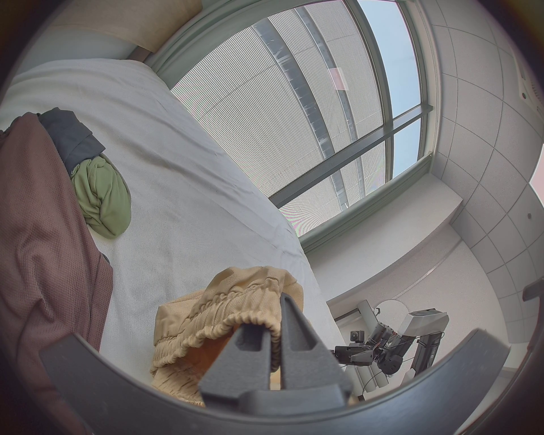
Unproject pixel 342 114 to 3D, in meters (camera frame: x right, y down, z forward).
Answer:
(0.675, -0.992, 1.143)

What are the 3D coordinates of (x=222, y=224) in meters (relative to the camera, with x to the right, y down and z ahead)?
(-0.157, 0.020, 0.456)

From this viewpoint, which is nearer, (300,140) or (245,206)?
(245,206)

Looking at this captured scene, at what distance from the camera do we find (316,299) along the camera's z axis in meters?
0.88

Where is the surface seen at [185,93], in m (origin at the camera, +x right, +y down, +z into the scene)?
(-0.587, -0.846, 0.720)

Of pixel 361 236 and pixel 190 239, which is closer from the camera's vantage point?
pixel 190 239

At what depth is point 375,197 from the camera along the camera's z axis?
1.77 m

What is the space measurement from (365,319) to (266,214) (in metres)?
2.25

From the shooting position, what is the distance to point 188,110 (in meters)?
0.80

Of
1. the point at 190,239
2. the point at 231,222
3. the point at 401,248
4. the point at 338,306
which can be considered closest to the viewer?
the point at 190,239

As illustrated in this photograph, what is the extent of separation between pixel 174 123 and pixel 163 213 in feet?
1.57

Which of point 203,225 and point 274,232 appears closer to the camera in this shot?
point 203,225

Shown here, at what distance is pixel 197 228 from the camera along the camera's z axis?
0.34 metres

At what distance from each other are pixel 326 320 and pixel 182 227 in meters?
0.98

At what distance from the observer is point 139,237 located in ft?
0.64

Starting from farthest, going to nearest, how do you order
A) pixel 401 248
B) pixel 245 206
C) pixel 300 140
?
pixel 401 248 → pixel 300 140 → pixel 245 206

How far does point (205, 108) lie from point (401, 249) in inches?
104.64

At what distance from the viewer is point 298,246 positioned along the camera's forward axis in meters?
1.36

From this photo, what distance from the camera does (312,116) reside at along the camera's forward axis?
3.639ft

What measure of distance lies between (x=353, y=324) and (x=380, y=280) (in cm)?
85.6

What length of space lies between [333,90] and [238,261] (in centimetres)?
149.2

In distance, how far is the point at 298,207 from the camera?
1.68m

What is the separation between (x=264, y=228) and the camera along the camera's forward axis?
0.79 meters
